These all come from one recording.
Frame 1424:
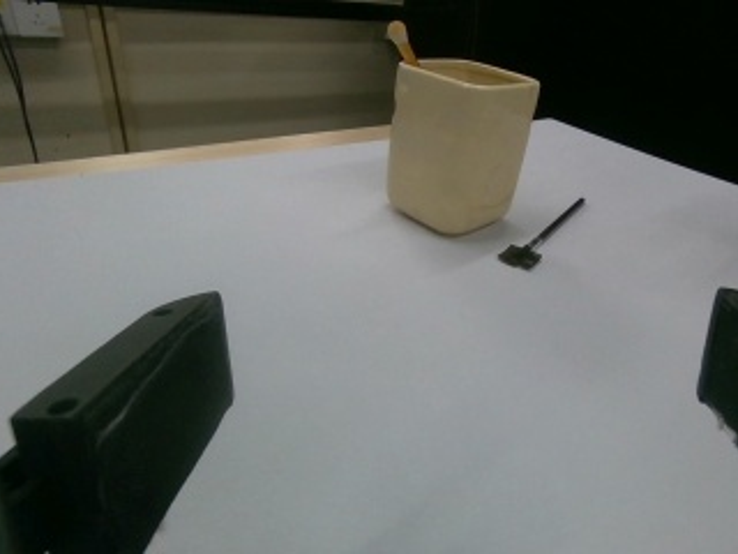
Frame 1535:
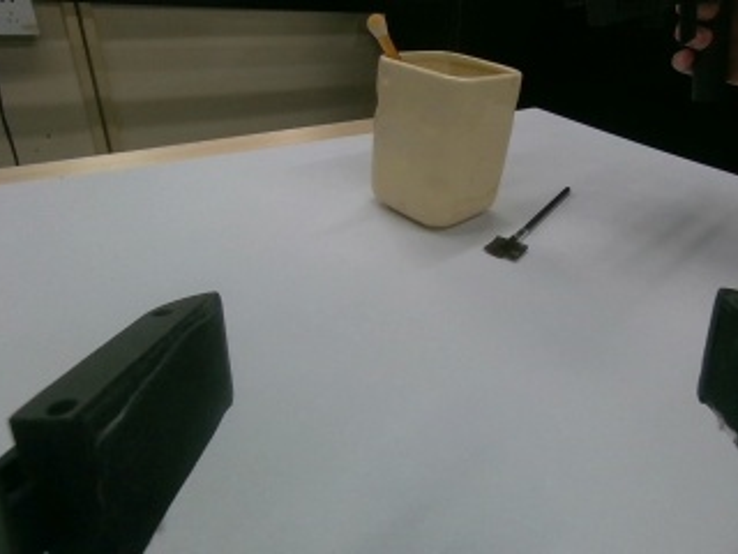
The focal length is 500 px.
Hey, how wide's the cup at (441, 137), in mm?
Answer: 96 millimeters
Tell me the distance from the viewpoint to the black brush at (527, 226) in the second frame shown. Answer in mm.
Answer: 393 millimeters
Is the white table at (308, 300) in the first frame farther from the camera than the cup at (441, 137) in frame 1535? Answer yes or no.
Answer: no
